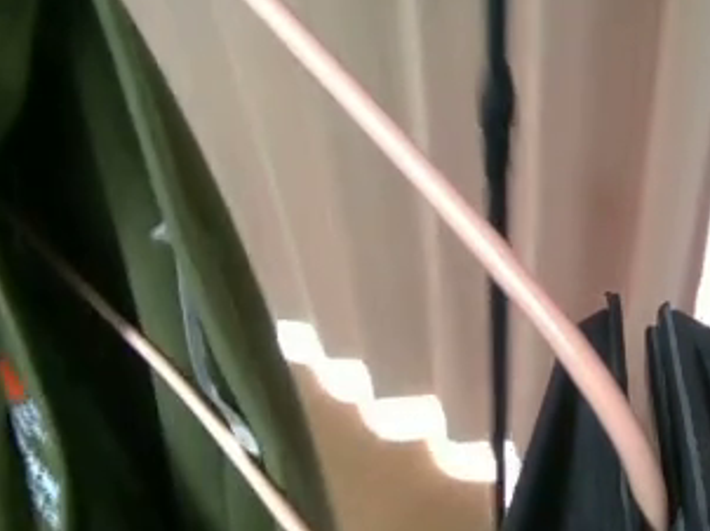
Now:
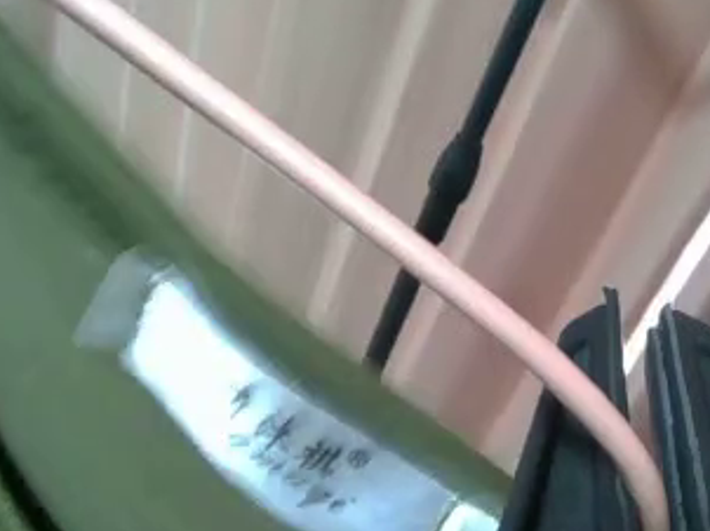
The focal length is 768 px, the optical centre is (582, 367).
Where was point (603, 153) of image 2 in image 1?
[624, 23]
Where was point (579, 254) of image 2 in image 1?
[640, 128]
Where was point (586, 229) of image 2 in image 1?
[637, 101]
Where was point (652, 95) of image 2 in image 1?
out of view
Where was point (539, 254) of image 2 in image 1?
[605, 143]
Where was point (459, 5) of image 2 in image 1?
out of view
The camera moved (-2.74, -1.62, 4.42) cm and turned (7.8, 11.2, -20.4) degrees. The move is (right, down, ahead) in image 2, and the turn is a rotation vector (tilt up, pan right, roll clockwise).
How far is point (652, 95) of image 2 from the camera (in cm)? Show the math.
Match in image 1: out of view, so can't triangulate
Depth ≈ 65.9 cm
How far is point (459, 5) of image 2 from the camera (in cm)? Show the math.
Match in image 1: out of view, so can't triangulate
Depth ≈ 73.4 cm
